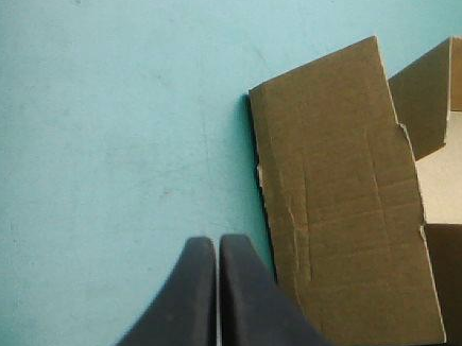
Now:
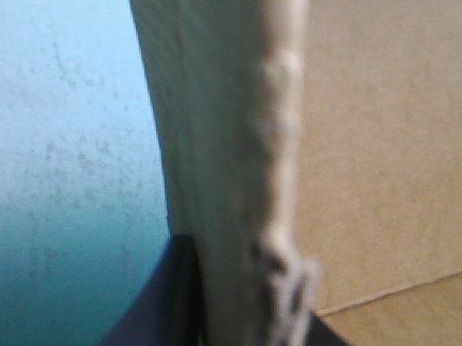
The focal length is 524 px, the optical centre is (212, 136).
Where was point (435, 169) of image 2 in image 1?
out of view
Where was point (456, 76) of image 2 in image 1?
out of view
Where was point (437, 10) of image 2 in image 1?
out of view
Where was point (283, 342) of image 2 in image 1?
on the gripper
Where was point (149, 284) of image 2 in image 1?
on the gripper
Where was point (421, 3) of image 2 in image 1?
out of view
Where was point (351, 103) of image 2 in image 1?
out of view
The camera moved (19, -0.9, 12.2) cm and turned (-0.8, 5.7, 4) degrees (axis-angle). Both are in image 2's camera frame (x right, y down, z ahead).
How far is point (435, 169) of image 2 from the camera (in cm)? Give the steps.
In image 1: out of view, so can't triangulate
Depth by eye ≈ 18.6 cm
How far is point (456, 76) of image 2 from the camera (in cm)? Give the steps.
In image 1: out of view, so can't triangulate
Depth by eye ≈ 17.6 cm
